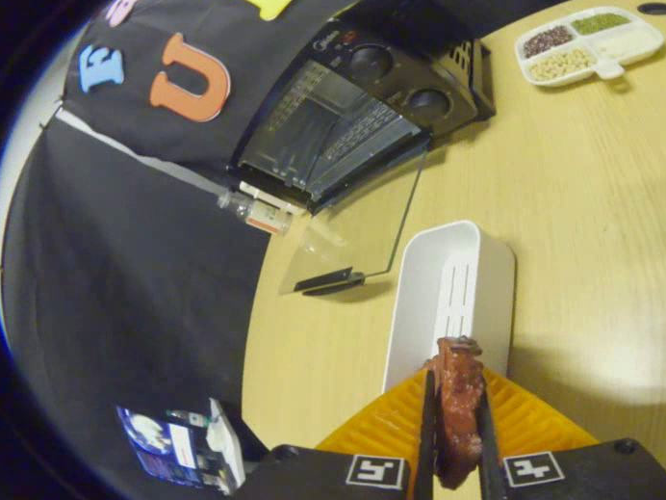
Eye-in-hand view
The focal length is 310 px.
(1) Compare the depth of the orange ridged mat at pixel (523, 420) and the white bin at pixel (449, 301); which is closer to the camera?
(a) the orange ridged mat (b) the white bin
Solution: a
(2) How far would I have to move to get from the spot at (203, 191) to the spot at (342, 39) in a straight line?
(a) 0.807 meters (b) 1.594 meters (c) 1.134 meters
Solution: a
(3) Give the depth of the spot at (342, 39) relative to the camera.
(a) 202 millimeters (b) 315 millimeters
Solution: a
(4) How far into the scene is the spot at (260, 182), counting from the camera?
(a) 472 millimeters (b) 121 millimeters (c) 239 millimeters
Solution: a
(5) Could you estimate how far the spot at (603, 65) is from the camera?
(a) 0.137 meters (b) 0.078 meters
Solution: a
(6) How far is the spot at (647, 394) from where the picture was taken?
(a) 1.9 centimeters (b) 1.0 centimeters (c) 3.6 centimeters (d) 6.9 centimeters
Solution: d
